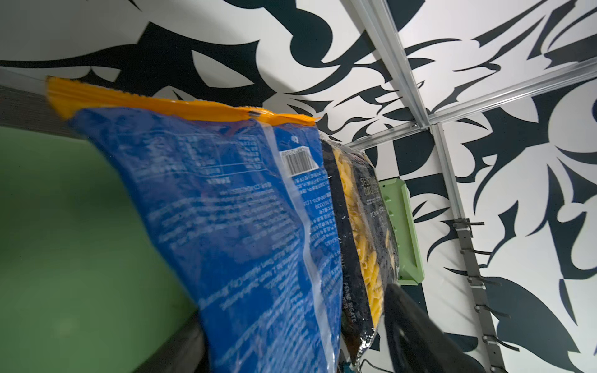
Looking down the gripper's axis, the fingertips are behind the bag near (220, 168) by 5 centimetres.
The yellow spaghetti pack near (365, 232) sits 21 centimetres from the gripper's fingertips.
In the photo, the bag near (220, 168) is found to the left of the gripper.
